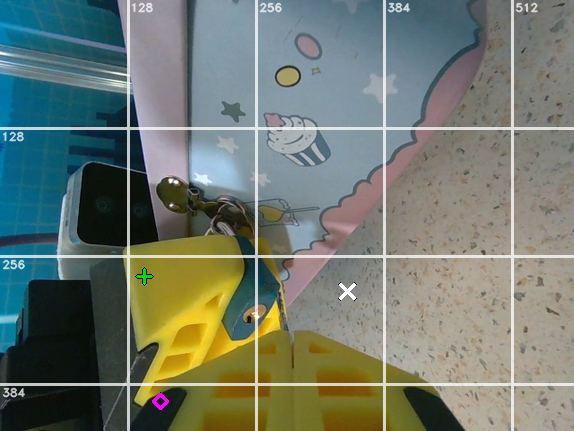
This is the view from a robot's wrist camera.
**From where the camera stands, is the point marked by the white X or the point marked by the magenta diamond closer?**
The closer one is the point marked by the magenta diamond.

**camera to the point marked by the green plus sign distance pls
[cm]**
Roughly 10.7 centimetres from the viewpoint.

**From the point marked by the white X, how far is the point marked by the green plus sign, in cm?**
That's roughly 16.1 centimetres.

